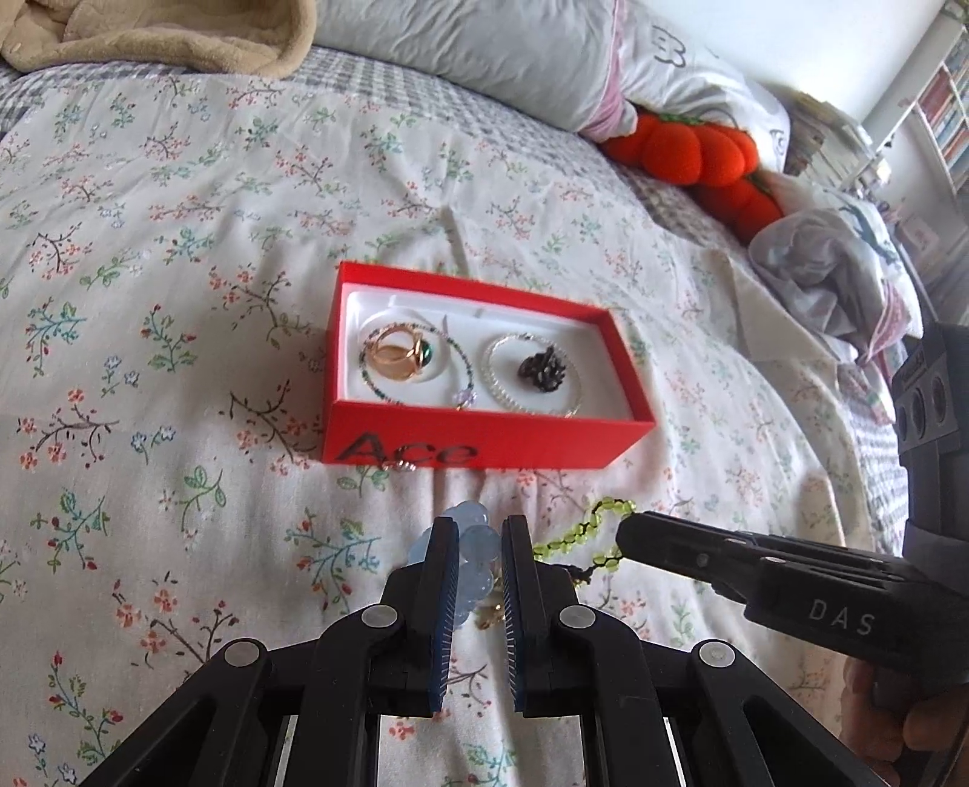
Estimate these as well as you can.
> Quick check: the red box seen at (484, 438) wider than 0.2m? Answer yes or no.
no
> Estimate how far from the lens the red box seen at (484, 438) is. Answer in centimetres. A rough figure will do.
Looks like 22cm.
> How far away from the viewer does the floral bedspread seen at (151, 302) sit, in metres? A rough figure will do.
Depth: 0.21m.
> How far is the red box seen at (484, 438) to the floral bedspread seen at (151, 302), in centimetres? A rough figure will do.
Approximately 21cm.
